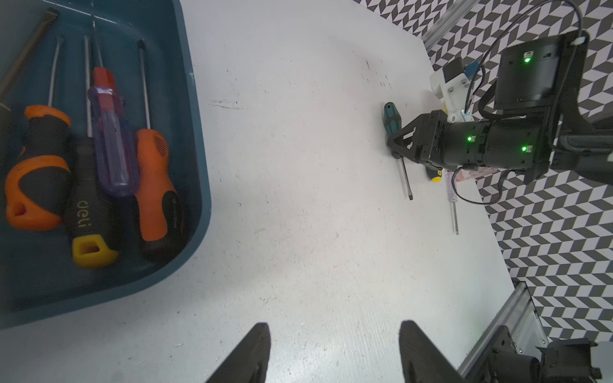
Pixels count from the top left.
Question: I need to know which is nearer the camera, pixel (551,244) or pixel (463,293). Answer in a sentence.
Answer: Pixel (463,293) is the nearer one.

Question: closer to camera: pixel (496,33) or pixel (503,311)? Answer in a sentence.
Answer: Pixel (503,311) sits closer.

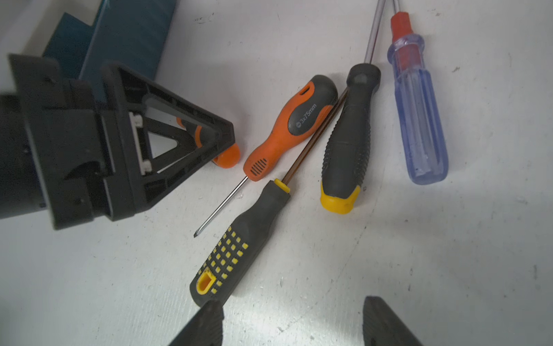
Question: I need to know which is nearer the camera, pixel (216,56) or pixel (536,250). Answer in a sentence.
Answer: Pixel (536,250) is the nearer one.

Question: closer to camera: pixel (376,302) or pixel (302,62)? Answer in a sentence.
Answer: Pixel (376,302) sits closer.

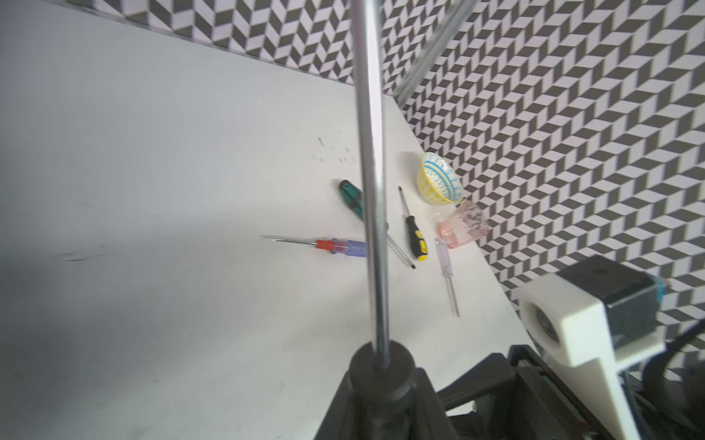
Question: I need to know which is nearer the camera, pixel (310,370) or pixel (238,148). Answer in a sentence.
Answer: Pixel (310,370) is the nearer one.

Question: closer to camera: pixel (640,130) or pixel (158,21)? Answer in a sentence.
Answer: Pixel (158,21) sits closer.

